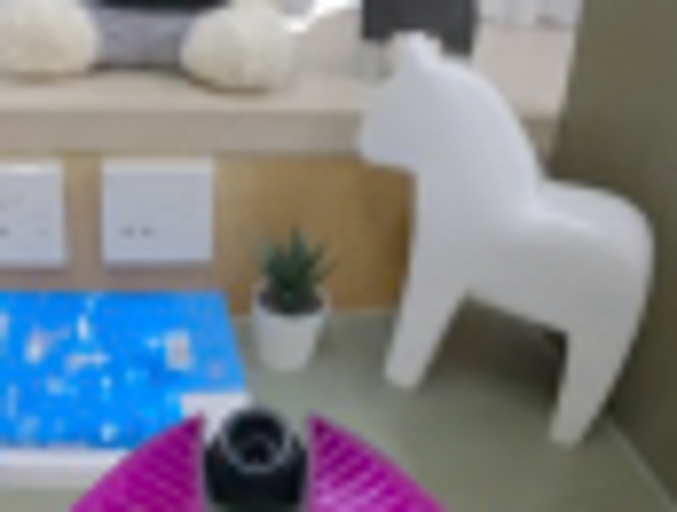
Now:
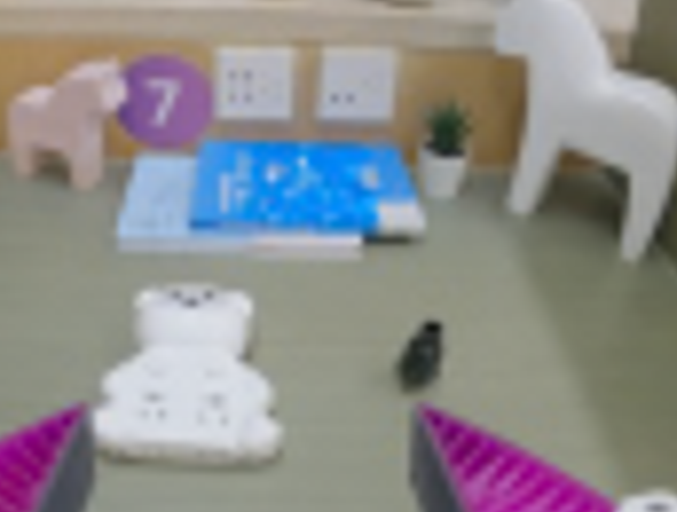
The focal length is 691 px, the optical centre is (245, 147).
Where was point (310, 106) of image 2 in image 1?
[93, 243]
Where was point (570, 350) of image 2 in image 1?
out of view
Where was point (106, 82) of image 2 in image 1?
out of view
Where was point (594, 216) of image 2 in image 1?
[511, 379]
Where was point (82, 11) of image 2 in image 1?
out of view
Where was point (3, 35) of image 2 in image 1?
out of view
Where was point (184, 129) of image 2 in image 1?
out of view
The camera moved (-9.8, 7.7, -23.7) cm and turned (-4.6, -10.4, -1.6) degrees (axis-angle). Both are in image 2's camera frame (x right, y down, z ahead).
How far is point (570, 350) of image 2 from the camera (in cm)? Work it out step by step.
Same point in image 1: out of view, so can't triangulate
Estimated depth: about 54.0 cm
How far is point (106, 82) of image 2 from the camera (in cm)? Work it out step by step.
Same point in image 1: out of view, so can't triangulate
Estimated depth: about 70.3 cm
